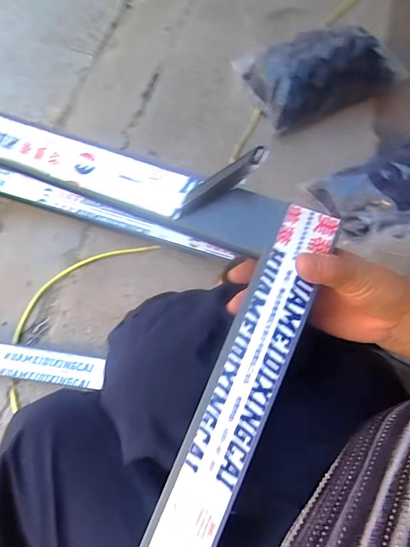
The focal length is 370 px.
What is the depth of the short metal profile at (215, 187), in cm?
30.5
